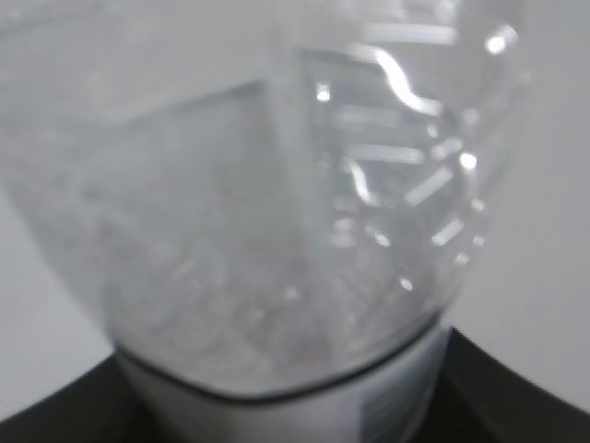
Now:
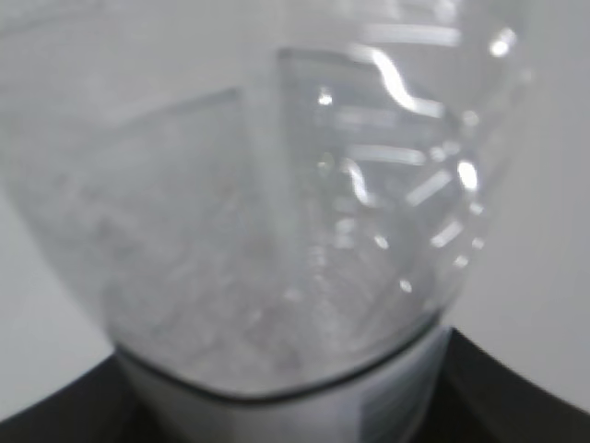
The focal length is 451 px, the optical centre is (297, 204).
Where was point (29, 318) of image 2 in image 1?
[45, 318]
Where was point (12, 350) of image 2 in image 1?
[29, 349]
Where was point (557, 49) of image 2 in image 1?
[569, 43]
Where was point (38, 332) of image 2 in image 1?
[54, 332]
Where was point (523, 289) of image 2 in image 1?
[536, 286]
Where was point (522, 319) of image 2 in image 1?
[535, 317]
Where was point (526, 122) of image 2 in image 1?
[539, 117]
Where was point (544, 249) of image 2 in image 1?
[557, 246]
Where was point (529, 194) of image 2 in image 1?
[542, 190]
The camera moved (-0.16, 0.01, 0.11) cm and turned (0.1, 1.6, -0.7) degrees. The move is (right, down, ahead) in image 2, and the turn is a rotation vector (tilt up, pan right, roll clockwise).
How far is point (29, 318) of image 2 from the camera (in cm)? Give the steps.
Same point in image 1: (45, 318)
Lens distortion: small
With the camera's turn undone = (45, 318) rotated by (-0.1, -1.6, 0.7) degrees = (27, 317)
Shift in x = 27 - 29 = -2 px, too small to triangulate
Depth ≈ 27.8 cm
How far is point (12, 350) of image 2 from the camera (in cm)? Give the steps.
Same point in image 1: (29, 349)
Lens distortion: small
With the camera's turn undone = (29, 349) rotated by (-0.1, -1.6, 0.7) degrees = (10, 349)
Shift in x = 10 - 12 = -2 px, too small to triangulate
Depth ≈ 25.8 cm
